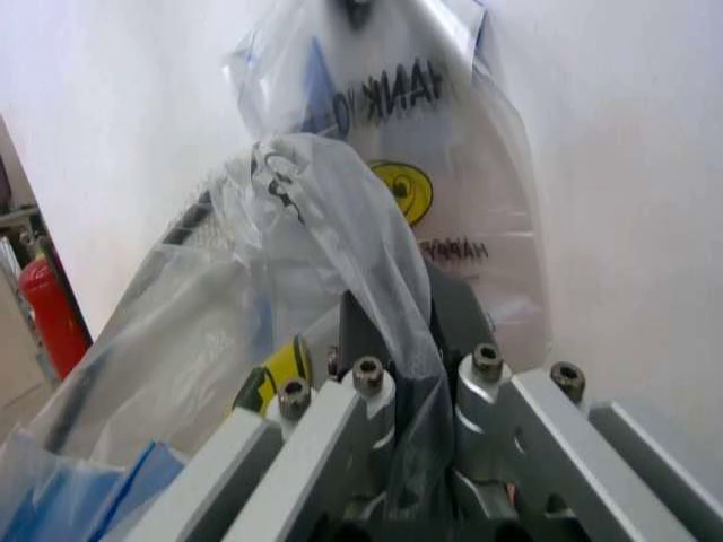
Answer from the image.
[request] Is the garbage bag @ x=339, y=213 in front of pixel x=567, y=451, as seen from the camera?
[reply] no
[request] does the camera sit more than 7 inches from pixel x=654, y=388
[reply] yes
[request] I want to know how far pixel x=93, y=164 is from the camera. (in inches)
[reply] around 25.5 inches
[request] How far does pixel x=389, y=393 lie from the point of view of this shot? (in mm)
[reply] around 89 millimeters
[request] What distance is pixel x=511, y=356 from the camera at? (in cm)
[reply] around 39.6 centimeters
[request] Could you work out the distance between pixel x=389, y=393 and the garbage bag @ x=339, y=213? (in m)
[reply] around 0.048 meters
